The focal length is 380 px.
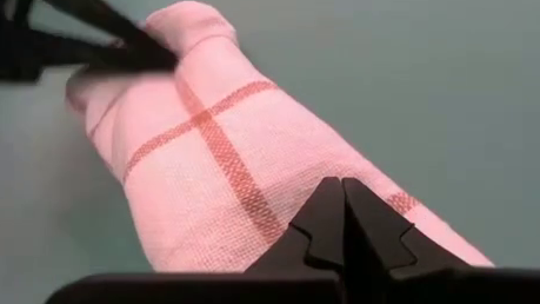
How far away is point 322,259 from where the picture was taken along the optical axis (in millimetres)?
62

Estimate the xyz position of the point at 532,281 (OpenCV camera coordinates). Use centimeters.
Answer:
(2.5, 1.2, 3.4)

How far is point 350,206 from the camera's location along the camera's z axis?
85mm

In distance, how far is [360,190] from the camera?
0.308 feet

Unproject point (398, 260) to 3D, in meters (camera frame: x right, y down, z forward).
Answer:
(0.021, 0.018, 0.062)

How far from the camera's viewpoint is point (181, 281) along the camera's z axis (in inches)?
1.43

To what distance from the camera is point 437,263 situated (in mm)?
60

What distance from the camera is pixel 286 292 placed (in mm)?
36

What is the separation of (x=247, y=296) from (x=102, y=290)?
1.3 cm

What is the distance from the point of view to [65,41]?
0.196m

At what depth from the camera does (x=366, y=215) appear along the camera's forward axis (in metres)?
0.080

